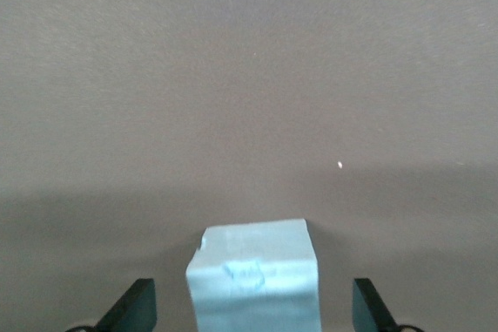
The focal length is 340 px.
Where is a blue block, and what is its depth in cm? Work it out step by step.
Pixel: (252, 272)
Endpoints: (193, 305), (318, 294)
Apparent size = √((318 - 193)² + (305 - 294)²) = 125 px
True size ≈ 5.7 cm
Distance from the camera = focal length × true size / apparent size = 340 × 5.7 / 125 = 15.5 cm
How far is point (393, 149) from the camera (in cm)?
20.6
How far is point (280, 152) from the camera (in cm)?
20.5
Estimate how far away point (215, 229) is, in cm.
20.7
